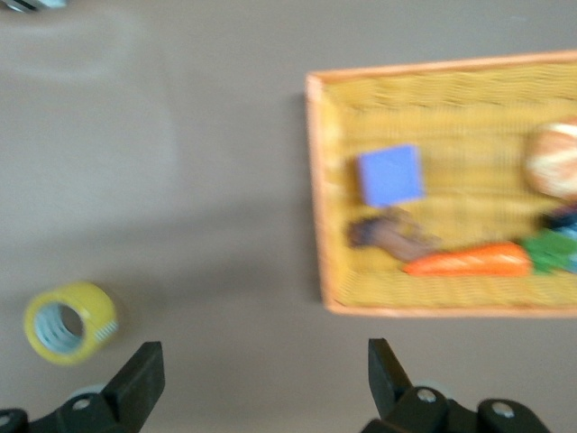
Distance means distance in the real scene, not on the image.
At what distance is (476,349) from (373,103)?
0.356 metres

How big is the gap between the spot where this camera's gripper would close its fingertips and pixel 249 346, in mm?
368

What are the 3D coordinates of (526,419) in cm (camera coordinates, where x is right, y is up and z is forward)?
(6.2, -5.3, 9.2)

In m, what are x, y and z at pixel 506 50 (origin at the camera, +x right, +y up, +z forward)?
(0.263, 0.204, 0.421)

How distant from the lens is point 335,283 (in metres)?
0.420

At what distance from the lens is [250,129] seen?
0.467 metres

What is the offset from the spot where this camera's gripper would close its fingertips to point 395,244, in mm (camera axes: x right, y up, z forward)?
(142, 27, 274)

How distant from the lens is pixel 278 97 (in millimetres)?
458

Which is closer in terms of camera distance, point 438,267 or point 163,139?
point 438,267

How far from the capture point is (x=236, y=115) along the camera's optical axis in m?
0.467

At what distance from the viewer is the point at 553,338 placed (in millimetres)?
457

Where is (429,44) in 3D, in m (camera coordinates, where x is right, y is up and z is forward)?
(0.173, 0.215, 0.430)

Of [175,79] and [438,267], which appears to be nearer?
[438,267]

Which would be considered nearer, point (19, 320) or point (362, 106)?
point (362, 106)

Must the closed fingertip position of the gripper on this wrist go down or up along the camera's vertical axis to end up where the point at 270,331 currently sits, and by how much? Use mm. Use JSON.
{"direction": "down", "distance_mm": 103}

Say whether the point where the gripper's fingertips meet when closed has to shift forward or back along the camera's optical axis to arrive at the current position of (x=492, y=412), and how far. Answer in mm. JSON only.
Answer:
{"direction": "back", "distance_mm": 69}

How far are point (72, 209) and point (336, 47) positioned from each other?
1.438 feet

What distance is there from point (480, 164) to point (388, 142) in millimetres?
120

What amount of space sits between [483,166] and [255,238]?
311 millimetres

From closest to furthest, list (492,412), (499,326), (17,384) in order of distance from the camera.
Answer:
(492,412), (499,326), (17,384)

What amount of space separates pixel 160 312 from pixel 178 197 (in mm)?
175

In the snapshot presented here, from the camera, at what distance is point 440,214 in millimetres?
452

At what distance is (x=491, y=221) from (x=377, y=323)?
201mm

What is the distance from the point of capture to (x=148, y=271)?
50.9 centimetres

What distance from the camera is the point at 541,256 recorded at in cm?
41.2

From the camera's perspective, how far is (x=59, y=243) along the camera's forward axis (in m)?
0.521

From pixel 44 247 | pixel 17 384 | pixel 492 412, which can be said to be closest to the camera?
pixel 492 412
